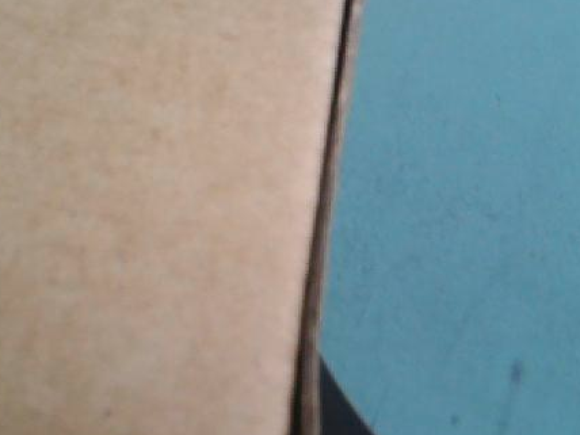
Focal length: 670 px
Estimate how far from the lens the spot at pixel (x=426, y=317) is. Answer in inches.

12.1 inches

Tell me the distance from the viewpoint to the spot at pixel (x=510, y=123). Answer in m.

0.353 metres

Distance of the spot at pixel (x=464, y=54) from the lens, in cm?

36.4 centimetres

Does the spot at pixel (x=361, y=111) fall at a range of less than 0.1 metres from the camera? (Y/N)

N

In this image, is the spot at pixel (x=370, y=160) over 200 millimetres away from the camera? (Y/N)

Y

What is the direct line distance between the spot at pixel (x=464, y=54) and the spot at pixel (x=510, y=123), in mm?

45 millimetres

